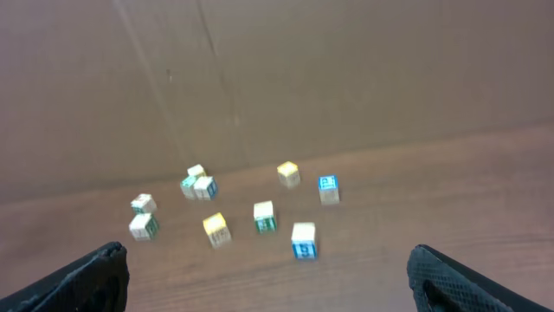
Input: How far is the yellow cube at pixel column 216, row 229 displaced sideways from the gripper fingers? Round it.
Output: left 9 cm
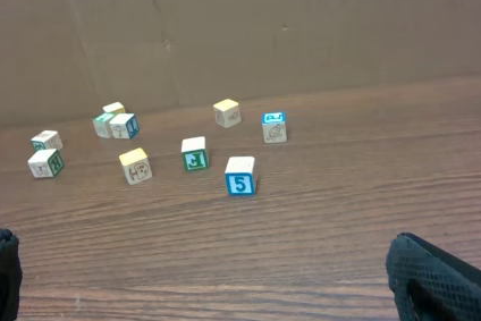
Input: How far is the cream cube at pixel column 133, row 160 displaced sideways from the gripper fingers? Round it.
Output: left 10 cm
